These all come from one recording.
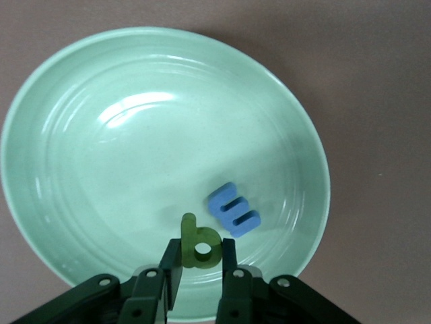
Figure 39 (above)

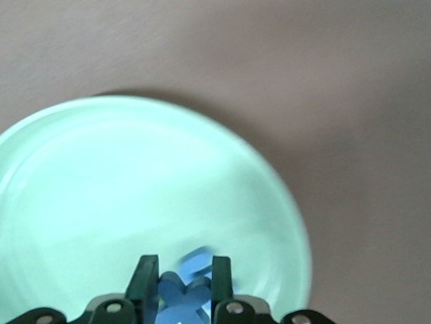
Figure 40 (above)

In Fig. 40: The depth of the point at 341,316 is 25.0cm.
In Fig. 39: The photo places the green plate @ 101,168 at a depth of 17.7cm.
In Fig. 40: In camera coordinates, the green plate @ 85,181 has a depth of 22.6cm.
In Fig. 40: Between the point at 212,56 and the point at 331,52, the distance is 6.1cm.
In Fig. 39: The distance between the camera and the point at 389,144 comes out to 16.2cm.
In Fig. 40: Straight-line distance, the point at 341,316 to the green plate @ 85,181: 17.9cm.
